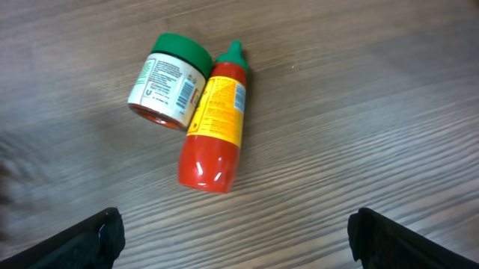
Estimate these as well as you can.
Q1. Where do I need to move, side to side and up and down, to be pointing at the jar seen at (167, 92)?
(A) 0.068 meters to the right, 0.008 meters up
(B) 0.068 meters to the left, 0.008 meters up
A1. B

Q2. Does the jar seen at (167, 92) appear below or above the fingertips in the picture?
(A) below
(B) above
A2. B

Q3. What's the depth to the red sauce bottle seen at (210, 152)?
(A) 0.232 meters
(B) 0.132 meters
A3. A

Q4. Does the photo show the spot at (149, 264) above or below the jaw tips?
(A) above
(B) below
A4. B

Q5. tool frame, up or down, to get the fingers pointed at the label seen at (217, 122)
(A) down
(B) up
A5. A

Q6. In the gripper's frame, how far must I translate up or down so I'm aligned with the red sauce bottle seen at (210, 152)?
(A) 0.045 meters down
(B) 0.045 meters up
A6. A

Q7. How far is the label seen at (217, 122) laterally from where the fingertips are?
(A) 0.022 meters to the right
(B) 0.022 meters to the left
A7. B

